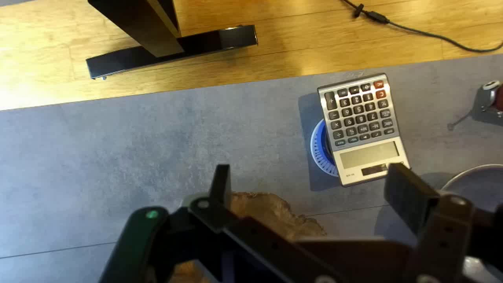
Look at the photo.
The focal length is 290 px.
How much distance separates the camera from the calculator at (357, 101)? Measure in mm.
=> 406 millimeters
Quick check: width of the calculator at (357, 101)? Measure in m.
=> 0.101 meters
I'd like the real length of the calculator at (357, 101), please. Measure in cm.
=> 14.4 centimeters
